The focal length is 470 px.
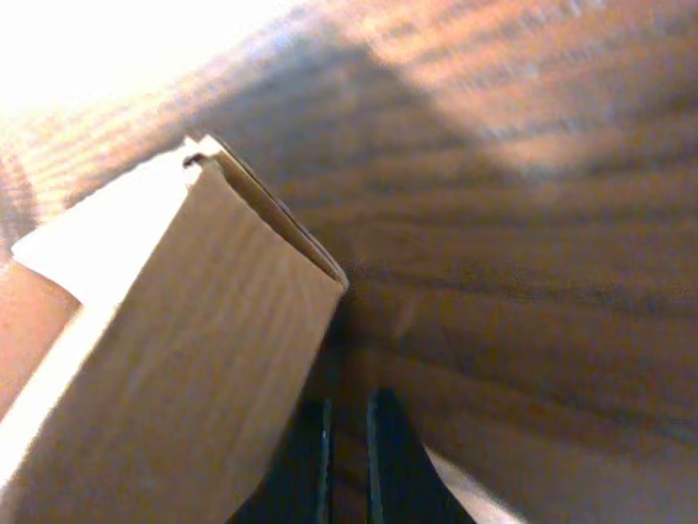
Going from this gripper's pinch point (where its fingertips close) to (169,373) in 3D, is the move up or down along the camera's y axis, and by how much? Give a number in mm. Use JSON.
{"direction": "up", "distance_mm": 18}

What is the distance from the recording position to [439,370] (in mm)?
90

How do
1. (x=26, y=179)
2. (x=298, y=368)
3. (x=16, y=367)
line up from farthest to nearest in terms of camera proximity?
(x=26, y=179)
(x=16, y=367)
(x=298, y=368)

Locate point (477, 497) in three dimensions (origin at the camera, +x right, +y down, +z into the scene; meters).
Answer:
(0.024, 0.045, 0.090)

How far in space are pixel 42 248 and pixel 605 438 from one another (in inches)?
7.65

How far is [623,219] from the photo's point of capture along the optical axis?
0.063 metres

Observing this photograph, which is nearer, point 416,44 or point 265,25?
point 416,44

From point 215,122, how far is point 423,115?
0.067m

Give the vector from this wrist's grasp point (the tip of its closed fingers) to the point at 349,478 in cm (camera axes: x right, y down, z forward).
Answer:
(0.2, 1.9, 2.1)

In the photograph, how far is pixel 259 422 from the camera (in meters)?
0.081

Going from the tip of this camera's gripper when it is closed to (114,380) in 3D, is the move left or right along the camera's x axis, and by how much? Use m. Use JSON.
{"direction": "left", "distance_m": 0.030}

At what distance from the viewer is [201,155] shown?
0.079 m

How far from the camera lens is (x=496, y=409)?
0.083m

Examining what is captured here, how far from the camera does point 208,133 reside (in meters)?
0.129

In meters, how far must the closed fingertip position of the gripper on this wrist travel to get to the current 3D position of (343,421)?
0.019

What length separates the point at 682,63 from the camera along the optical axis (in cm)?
5.5

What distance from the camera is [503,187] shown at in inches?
2.89

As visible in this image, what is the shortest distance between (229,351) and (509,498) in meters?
0.057

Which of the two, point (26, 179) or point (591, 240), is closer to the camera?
point (591, 240)

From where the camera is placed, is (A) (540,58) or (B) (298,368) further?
(B) (298,368)

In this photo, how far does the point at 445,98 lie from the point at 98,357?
65 mm

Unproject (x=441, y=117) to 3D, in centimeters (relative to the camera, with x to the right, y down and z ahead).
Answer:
(1.5, -2.4, 7.8)

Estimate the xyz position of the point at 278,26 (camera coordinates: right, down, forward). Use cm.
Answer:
(-1.5, -5.0, 10.0)

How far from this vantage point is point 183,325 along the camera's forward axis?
71 mm

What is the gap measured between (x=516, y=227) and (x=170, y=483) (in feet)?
0.212

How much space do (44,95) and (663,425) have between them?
27.1 centimetres

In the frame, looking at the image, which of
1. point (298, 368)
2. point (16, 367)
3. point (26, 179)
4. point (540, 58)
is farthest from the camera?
point (26, 179)
